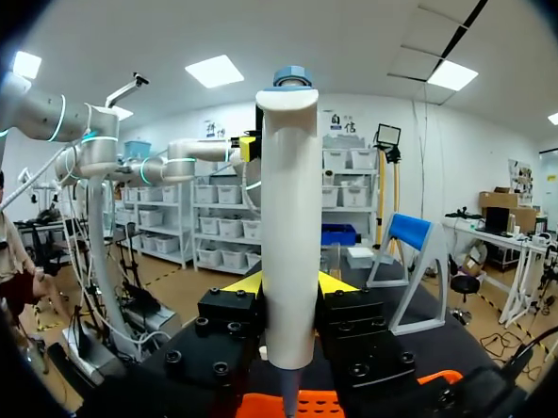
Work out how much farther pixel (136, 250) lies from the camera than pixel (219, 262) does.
With pixel (219, 262) set to zero depth, pixel (136, 250) sits at 0.53 m.
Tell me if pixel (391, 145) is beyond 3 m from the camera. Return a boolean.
false
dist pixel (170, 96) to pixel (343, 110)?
A straight line from pixel (170, 96) to pixel (343, 110) would be 2.74 m long.
